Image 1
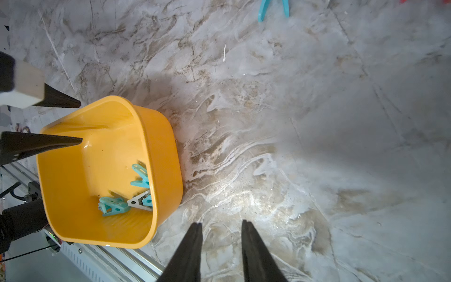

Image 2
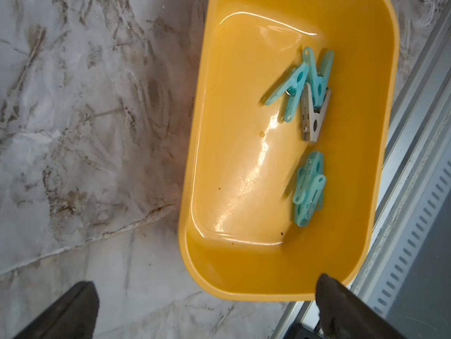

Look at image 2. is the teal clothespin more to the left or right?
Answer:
Right
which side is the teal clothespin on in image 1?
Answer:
Left
